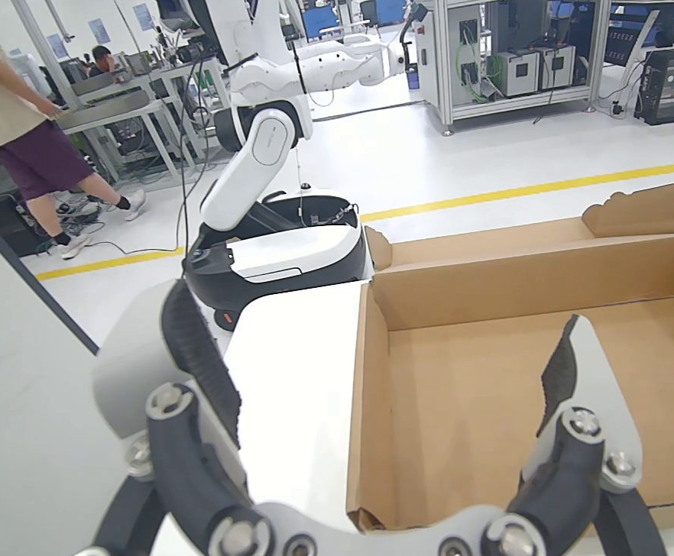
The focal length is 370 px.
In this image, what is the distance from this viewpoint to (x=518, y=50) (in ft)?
8.738

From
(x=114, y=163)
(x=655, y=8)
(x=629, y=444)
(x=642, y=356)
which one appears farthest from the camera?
(x=114, y=163)

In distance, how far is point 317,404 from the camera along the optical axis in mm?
353

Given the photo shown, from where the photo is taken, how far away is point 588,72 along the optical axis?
2635 millimetres

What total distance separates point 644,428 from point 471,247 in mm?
358

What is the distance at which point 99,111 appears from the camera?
10.690 ft

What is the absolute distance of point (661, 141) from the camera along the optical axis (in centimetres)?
206.0

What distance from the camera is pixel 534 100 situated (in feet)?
8.834

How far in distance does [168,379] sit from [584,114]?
3.404 meters

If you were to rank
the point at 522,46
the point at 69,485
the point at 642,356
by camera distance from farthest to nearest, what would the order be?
the point at 522,46 > the point at 69,485 > the point at 642,356

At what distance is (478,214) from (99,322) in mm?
2025

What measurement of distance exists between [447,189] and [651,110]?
1.651 m

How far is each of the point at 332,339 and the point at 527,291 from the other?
21.5 cm

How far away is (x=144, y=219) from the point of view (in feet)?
9.258

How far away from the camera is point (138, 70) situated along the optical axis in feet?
11.523

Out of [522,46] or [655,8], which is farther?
[522,46]

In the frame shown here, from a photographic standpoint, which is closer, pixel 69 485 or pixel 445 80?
pixel 69 485

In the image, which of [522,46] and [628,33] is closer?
[628,33]

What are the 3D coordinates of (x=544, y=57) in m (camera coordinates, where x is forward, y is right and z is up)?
(2.567, 1.524, 1.638)

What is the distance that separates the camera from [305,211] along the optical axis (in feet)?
5.445

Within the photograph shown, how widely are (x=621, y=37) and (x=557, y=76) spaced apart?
515 mm

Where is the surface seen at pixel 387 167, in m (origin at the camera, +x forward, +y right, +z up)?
(2.558, 0.350, 0.768)

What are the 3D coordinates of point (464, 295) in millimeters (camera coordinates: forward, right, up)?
(360, 129, -18)
